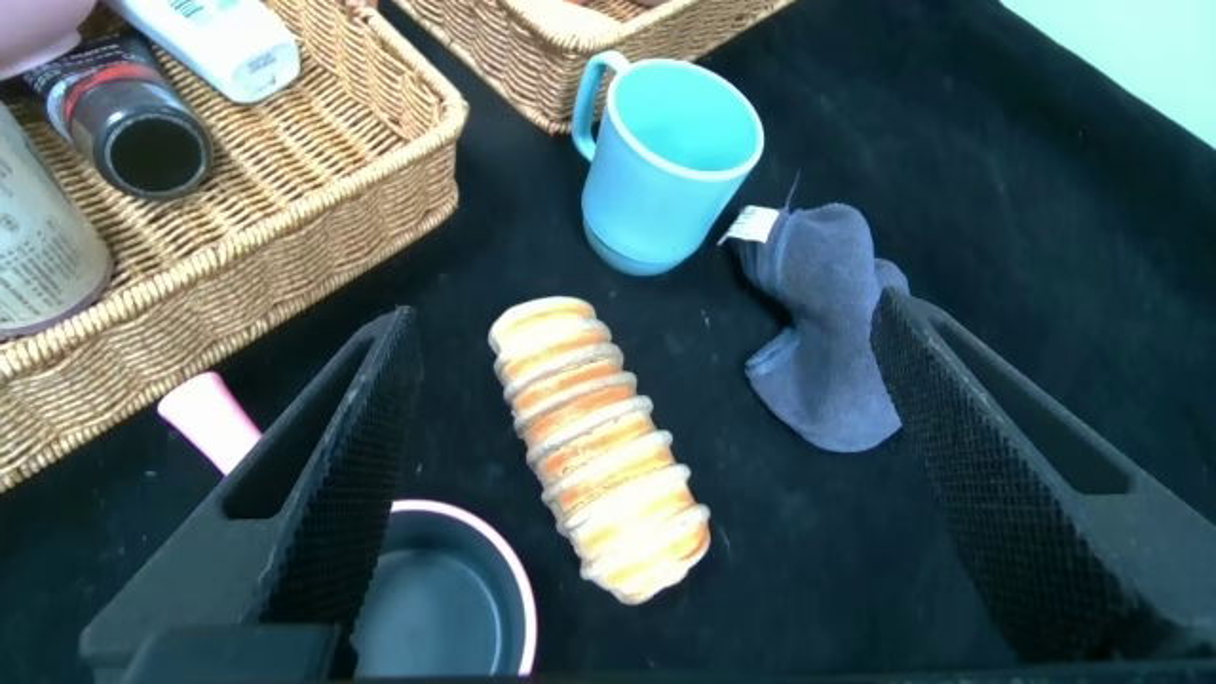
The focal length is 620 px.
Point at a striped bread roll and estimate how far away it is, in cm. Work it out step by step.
Location: (631, 515)
Endpoints: (519, 304), (669, 586)
Apparent size = √((669 - 519)² + (586 - 304)²) = 319 px
Real size ≈ 14.2 cm
Distance = focal length × real size / apparent size = 620 × 14.2 / 319 = 27.6 cm
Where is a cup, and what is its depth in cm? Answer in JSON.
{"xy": [665, 170], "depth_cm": 27.9}
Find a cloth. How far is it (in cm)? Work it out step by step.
Location: (817, 268)
Endpoints: (820, 208), (832, 451)
Apparent size = √((832 - 820)² + (451 - 208)²) = 243 px
Real size ≈ 14.0 cm
Distance = focal length × real size / apparent size = 620 × 14.0 / 243 = 35.7 cm
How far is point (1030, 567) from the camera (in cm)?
8.0
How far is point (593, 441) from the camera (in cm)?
26.7
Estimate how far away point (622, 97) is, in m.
0.307
